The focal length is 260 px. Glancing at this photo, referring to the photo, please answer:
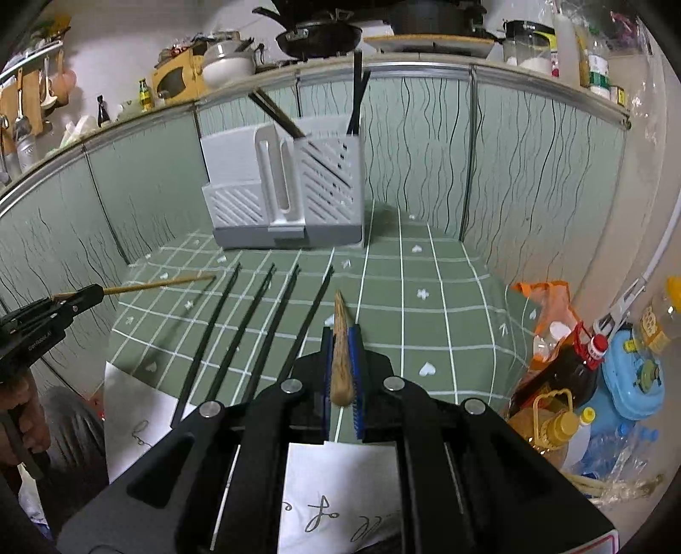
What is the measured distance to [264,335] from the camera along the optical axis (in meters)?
0.262

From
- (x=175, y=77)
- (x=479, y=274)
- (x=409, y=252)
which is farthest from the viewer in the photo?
(x=175, y=77)

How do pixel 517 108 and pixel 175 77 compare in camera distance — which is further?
pixel 175 77

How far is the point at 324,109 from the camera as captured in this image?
1.931 feet

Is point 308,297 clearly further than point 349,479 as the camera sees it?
Yes

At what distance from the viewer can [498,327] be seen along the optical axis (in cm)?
24.1

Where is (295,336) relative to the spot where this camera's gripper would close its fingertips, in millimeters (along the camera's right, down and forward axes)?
(-44, 29, 129)

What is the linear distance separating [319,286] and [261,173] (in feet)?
0.557

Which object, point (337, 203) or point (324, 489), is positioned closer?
point (324, 489)

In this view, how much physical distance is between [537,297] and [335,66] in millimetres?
759

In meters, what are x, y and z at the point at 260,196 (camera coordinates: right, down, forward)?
(-0.107, -0.105, 0.343)

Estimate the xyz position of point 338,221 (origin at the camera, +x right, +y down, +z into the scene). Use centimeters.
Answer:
(0.1, -6.9, 35.4)

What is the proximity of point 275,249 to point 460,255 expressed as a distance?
0.276m

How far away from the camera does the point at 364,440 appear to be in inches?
2.65

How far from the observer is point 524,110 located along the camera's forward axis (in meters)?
0.377

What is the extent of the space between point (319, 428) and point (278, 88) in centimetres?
78.2

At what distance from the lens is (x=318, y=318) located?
276 mm

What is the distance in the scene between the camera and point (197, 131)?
0.775 m

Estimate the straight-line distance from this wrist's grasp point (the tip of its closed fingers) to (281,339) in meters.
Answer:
0.143

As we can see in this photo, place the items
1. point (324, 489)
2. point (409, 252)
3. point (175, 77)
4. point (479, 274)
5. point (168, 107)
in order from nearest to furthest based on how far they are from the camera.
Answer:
point (324, 489), point (479, 274), point (409, 252), point (168, 107), point (175, 77)

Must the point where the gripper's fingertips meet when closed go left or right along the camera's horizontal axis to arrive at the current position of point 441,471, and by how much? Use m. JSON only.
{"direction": "right", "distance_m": 0.023}

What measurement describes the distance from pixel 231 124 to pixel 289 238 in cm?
62.1

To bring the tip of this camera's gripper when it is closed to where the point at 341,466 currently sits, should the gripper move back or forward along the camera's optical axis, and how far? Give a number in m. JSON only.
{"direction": "forward", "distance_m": 0.026}

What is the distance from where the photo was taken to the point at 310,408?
2.88 inches

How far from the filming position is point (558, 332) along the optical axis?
1.463 feet

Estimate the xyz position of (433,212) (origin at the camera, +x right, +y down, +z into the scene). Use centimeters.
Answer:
(25.1, -15.7, 64.5)

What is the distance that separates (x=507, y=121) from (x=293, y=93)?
0.546 m
